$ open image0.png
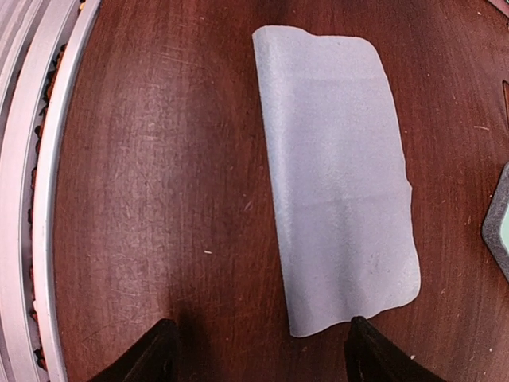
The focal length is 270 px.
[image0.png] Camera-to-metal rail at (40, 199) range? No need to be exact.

10 cm

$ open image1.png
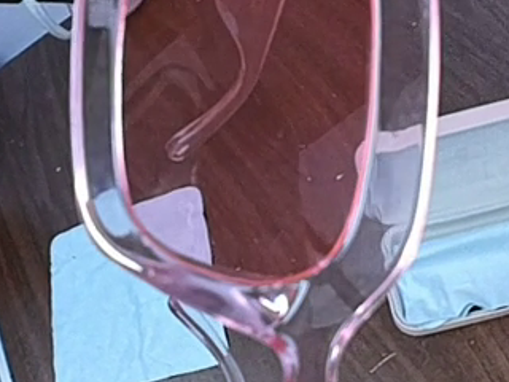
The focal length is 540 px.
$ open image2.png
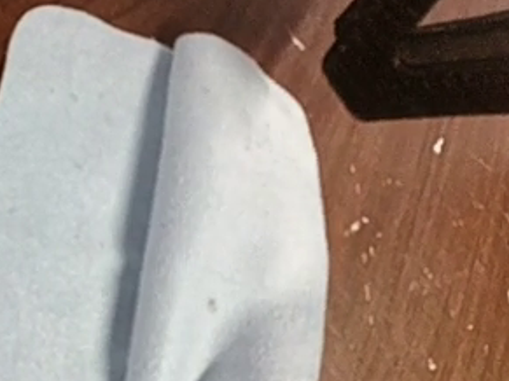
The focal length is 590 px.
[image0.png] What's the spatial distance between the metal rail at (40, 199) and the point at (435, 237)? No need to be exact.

20 cm

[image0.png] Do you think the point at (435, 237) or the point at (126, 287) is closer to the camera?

the point at (126, 287)

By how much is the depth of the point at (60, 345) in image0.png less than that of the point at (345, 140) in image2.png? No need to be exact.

8 cm

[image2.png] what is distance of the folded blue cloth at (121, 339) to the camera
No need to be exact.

11 cm

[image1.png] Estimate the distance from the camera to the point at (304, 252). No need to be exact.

7 cm

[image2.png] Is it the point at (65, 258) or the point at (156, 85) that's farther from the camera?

the point at (156, 85)

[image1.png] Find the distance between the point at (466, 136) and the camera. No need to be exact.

27 cm

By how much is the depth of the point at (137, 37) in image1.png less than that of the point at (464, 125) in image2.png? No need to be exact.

15 cm

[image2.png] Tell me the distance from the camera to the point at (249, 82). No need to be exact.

14 cm

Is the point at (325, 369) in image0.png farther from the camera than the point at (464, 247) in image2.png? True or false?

false

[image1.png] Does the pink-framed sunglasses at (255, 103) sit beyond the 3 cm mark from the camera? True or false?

true

